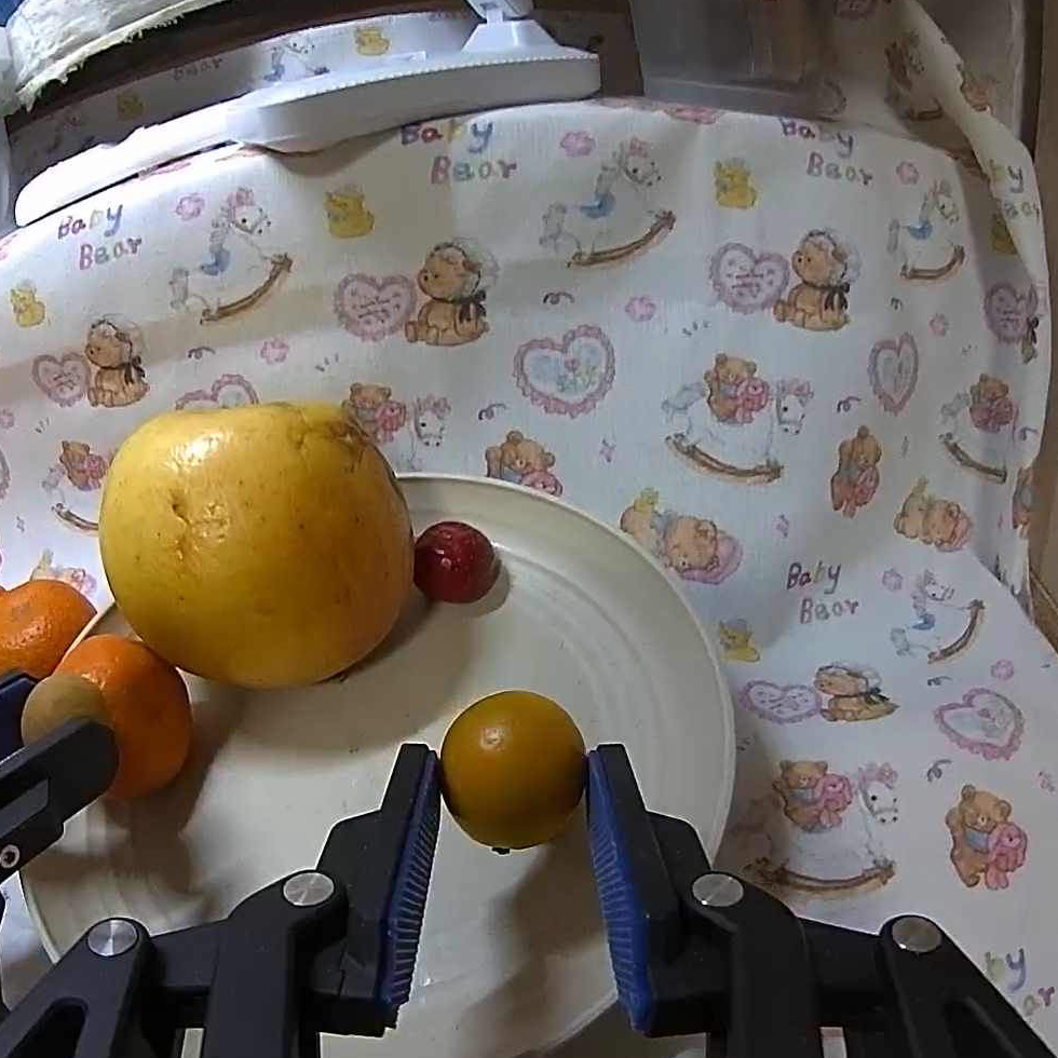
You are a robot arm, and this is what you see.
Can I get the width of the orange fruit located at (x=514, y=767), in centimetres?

2.6 centimetres.

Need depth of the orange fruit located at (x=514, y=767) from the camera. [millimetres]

115 millimetres.

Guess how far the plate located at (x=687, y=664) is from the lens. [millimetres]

169 millimetres.

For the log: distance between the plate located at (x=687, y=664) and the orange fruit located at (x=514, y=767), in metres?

0.072 metres.

